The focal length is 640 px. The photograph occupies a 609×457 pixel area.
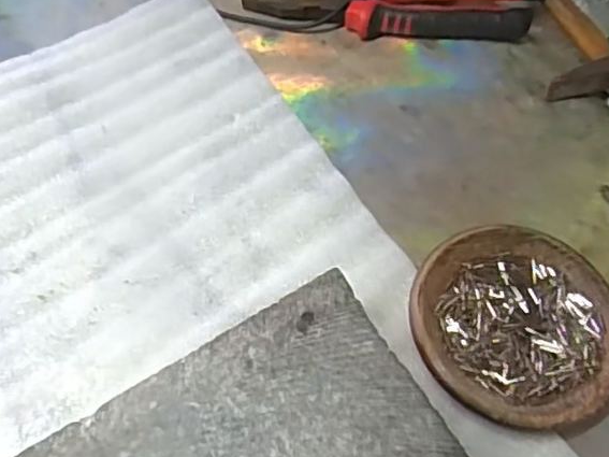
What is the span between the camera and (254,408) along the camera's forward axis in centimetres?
26.5

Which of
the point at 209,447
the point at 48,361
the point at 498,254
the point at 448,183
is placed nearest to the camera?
the point at 209,447

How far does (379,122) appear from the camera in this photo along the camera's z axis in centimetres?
43.6

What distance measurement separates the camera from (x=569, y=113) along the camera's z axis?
17.77 inches

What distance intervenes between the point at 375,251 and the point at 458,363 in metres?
0.081

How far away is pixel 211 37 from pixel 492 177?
223 mm

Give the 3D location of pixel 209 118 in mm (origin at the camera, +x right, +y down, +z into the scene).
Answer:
(-63, -73, 423)

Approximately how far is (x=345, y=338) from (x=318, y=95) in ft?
0.703

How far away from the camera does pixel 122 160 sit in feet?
1.309

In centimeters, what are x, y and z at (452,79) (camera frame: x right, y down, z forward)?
(10.6, -10.7, 46.2)

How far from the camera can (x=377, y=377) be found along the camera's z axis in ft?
0.906

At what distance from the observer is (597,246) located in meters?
0.393

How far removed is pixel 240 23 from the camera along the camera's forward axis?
0.483m

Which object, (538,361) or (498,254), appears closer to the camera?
(538,361)

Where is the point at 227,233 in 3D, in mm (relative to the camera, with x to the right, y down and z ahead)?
(-46, 3, 376)

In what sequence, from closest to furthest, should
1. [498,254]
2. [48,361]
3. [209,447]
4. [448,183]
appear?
[209,447], [48,361], [498,254], [448,183]

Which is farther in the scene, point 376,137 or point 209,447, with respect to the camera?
point 376,137

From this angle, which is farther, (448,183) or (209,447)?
(448,183)

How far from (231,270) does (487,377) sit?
0.148 meters

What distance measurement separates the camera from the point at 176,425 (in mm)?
259

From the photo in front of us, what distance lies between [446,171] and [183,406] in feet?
0.781

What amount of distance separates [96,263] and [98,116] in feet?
0.365

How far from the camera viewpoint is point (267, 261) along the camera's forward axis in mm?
368
